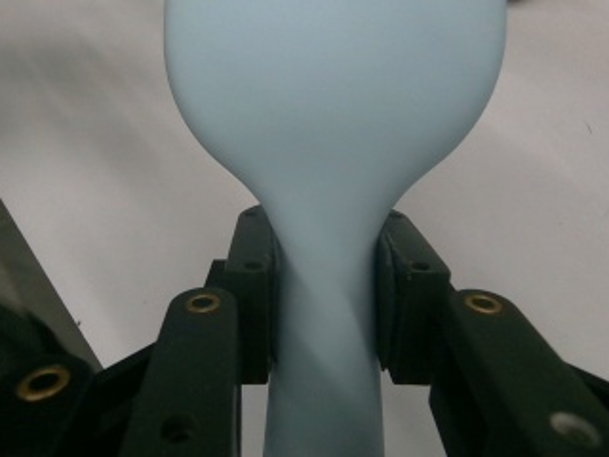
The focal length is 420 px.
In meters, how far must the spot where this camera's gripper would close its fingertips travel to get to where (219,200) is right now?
0.108

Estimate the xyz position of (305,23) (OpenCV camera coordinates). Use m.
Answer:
(0.000, -0.034, 0.068)

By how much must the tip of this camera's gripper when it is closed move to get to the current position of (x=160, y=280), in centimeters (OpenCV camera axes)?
(-7.0, 1.8, 7.4)

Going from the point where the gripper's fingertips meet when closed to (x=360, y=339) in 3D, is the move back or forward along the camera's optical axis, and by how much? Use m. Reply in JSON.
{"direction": "back", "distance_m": 0.029}

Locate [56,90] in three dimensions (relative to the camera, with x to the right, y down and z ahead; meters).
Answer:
(-0.159, -0.088, 0.255)

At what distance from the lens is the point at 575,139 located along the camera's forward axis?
216 millimetres

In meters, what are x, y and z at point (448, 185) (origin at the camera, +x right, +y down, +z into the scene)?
(0.070, -0.021, 0.206)

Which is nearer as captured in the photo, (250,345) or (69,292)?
(250,345)

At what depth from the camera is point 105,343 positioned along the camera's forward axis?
17.4 centimetres

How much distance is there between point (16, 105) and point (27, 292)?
0.424 ft

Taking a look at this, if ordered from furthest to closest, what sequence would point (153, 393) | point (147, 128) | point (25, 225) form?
point (147, 128) → point (25, 225) → point (153, 393)

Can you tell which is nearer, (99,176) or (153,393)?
(153,393)

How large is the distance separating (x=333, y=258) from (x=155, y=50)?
0.817ft

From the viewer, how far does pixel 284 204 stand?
0.081 metres

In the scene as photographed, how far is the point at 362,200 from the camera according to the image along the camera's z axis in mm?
81

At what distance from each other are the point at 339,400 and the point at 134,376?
0.131 feet

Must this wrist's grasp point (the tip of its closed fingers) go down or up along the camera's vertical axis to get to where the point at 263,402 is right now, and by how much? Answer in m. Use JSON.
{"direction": "down", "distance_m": 0.061}

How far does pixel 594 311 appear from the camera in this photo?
6.77 inches

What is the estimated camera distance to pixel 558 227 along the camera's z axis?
19.2cm

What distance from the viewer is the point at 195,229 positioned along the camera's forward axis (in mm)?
200

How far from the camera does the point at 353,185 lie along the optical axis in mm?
79

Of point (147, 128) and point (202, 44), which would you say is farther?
point (147, 128)

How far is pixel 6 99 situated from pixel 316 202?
0.271 meters

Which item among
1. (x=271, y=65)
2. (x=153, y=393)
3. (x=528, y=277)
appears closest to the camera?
(x=153, y=393)

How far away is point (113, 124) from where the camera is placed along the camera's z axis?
237 mm
